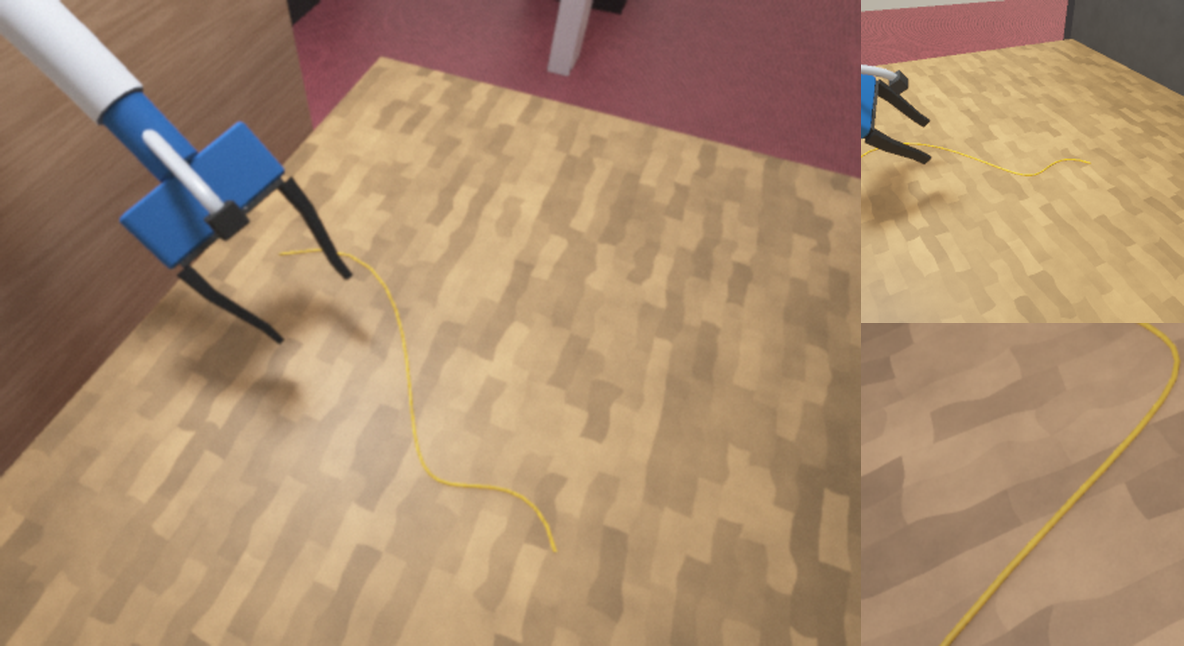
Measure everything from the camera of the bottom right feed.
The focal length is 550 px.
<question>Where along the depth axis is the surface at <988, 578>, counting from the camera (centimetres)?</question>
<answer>24.0 centimetres</answer>
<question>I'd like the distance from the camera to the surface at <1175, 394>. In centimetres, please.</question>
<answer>26.6 centimetres</answer>
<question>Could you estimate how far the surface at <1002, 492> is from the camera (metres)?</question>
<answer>0.265 metres</answer>
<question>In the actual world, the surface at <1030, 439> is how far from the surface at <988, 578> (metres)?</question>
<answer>0.075 metres</answer>
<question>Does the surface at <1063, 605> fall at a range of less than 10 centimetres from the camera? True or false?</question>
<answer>false</answer>
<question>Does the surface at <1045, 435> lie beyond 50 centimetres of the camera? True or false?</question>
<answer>false</answer>
